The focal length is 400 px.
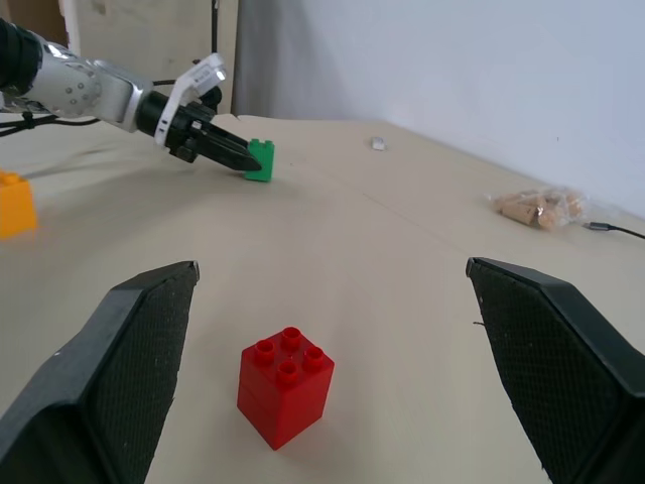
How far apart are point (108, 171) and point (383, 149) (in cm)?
47.0

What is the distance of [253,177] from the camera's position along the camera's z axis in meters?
0.47

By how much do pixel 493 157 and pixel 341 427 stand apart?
0.75 metres

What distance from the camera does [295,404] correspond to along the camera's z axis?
6.94 inches

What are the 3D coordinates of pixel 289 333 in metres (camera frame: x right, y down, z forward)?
(-0.013, 0.046, 0.198)

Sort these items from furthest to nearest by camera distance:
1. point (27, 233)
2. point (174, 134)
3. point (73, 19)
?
1. point (73, 19)
2. point (174, 134)
3. point (27, 233)

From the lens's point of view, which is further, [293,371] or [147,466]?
[293,371]

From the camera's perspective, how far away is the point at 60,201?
363 millimetres

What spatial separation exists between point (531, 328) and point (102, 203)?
387 mm

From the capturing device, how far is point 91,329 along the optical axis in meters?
0.06

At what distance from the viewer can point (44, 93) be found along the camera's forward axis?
1.136 feet

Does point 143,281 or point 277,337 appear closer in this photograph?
point 143,281

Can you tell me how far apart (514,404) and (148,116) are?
16.59 inches

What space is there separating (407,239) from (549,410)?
0.34 metres

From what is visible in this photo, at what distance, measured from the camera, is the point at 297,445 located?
0.19m

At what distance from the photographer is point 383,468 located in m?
0.18

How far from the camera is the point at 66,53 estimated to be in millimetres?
355

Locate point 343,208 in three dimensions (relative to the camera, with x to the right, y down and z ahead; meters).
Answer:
(0.030, -0.037, 0.453)

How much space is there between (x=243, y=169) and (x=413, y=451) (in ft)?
1.12

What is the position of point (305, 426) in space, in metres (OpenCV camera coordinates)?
(-0.005, 0.090, 0.193)

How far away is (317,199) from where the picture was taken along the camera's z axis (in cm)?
46.3

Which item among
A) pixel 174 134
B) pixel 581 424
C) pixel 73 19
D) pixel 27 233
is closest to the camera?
pixel 581 424

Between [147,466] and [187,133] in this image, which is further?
[187,133]
